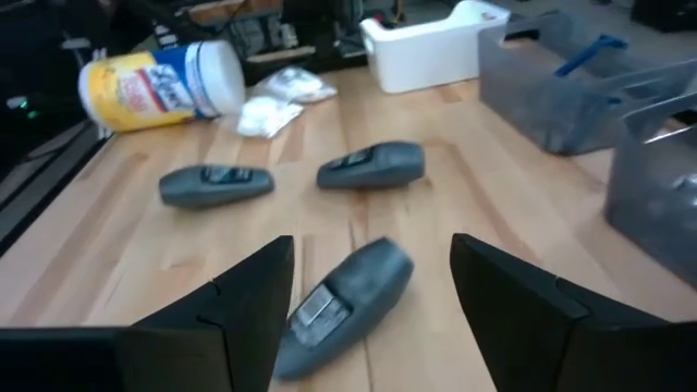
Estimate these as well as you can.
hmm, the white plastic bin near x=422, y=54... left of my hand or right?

right

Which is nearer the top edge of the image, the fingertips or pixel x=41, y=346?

the fingertips

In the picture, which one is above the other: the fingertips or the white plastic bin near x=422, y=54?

the white plastic bin near x=422, y=54

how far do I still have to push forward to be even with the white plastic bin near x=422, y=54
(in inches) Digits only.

16.9

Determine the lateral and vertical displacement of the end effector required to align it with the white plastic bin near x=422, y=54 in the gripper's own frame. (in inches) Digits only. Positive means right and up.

[3.6, 2.5]

